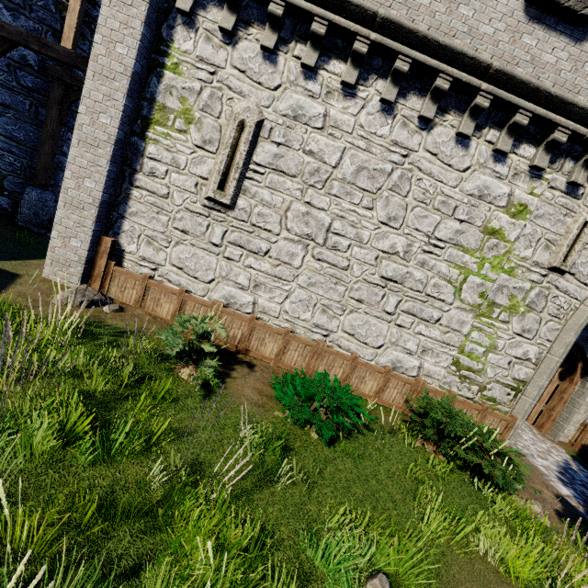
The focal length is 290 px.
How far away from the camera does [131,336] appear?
595 centimetres

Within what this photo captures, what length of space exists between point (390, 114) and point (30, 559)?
9315 millimetres

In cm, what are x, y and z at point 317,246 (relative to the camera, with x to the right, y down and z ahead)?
(61, -124, 771)

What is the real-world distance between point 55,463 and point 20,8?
13.8 m

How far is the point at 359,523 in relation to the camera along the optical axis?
4.03 meters

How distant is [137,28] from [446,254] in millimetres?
8828

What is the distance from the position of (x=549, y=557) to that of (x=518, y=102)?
8822 mm

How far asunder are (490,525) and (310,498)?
12.1 feet

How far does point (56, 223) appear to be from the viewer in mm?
7230

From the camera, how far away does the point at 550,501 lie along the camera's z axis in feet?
23.1

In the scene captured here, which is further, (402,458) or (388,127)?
(388,127)

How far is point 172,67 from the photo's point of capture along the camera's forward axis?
694cm

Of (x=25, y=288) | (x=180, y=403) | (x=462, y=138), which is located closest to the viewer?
(x=180, y=403)

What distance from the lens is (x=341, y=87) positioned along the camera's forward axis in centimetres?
695

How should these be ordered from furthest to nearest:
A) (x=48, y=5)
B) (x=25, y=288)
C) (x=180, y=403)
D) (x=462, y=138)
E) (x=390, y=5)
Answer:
(x=48, y=5) → (x=462, y=138) → (x=25, y=288) → (x=390, y=5) → (x=180, y=403)

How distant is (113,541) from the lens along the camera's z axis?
10.0 ft

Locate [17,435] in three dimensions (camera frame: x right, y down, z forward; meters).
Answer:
(-3.06, 1.57, 3.26)

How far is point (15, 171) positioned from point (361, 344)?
1364cm

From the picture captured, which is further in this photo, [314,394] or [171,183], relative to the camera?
[171,183]

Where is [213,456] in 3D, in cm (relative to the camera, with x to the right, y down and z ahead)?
(-124, 251, 454)

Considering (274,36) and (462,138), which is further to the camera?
(462,138)

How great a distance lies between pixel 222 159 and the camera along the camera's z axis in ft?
23.6

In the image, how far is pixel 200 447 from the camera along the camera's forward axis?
460cm
